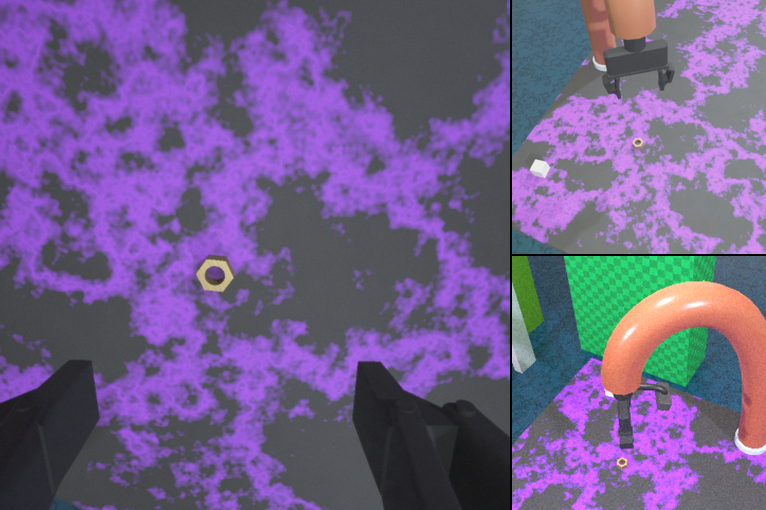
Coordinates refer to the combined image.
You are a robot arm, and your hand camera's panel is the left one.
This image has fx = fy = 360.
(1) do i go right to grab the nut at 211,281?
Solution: No
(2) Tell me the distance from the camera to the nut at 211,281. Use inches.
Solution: Approximately 11.5 in
